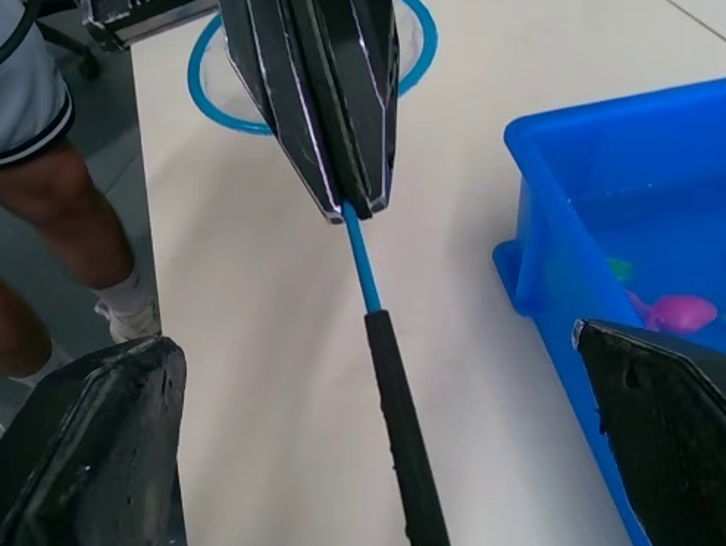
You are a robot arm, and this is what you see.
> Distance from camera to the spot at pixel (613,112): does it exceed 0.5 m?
No
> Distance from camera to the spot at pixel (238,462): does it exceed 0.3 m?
No
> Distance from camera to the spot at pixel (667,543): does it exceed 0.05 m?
Yes
